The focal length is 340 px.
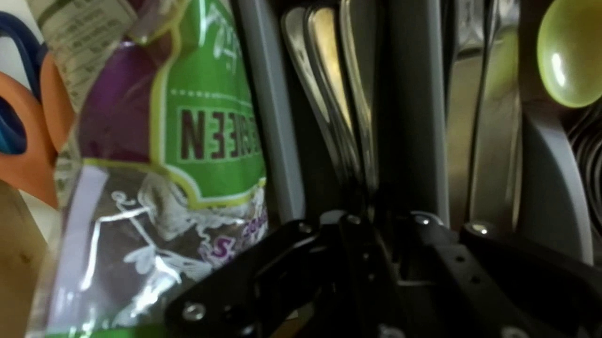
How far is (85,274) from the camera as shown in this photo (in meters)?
0.082

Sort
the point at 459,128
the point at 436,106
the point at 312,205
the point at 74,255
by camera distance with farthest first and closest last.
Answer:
the point at 312,205 → the point at 459,128 → the point at 436,106 → the point at 74,255

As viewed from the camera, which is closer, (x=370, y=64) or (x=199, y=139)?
(x=199, y=139)

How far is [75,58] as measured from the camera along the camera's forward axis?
0.124 m

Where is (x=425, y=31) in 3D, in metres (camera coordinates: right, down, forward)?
(0.047, -0.053, 0.132)

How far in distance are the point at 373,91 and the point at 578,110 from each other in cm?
10.7

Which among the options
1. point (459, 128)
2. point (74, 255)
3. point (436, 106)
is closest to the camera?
point (74, 255)

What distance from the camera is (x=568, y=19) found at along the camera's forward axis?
143mm

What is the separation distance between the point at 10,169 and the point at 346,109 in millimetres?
166

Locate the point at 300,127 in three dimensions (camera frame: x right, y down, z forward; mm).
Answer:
(-2, -22, 173)

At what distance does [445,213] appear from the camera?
15.0 cm

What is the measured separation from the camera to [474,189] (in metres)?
0.171

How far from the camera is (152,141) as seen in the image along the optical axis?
0.089m

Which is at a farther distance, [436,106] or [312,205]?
[312,205]

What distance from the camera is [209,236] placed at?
10.3 centimetres

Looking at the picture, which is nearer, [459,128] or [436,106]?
[436,106]

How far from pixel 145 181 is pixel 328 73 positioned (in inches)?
3.98

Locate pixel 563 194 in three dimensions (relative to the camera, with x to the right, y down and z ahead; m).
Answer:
(0.120, 0.011, 0.160)

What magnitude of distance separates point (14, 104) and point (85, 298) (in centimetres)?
12.8

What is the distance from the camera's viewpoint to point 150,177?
92 mm

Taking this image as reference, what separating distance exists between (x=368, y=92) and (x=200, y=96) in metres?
0.097

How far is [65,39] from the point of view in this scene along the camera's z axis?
121mm

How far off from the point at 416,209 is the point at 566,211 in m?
0.068
